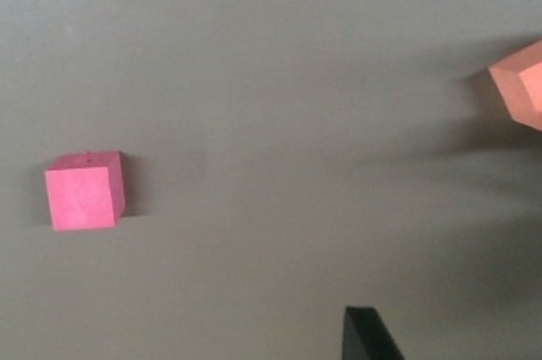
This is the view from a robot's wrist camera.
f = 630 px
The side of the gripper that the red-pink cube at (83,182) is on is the left.
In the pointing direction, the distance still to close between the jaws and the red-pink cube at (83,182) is 41.6 centimetres.
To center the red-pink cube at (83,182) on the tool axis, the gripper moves 9.7 centimetres to the left and 4.7 centimetres down.
